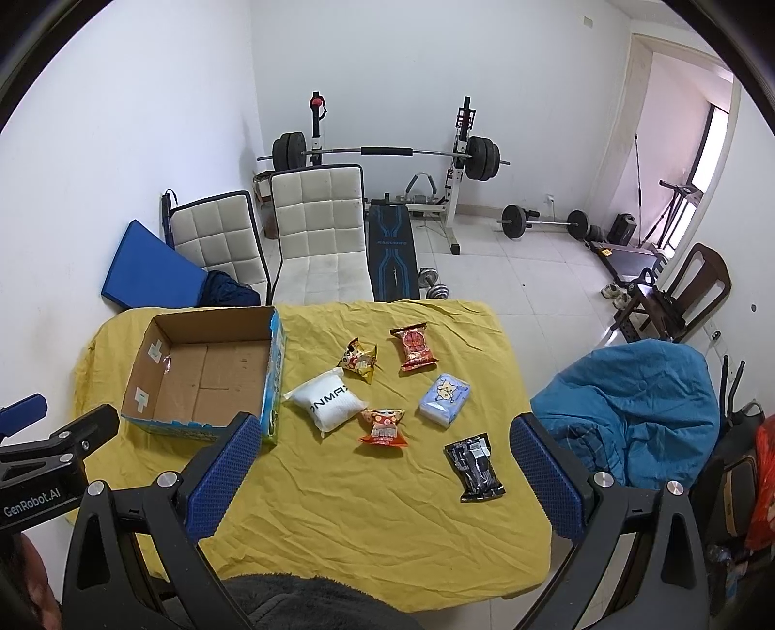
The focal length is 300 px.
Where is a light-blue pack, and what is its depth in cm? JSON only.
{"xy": [444, 399], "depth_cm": 53.9}
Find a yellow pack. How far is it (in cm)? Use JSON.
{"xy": [361, 360], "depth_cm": 58.8}
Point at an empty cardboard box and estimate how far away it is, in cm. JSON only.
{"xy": [204, 378], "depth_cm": 56.2}
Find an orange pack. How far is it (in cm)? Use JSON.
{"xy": [385, 427], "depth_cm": 48.8}
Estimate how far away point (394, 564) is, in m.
0.371
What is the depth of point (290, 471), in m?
0.464
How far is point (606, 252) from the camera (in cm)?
217.1
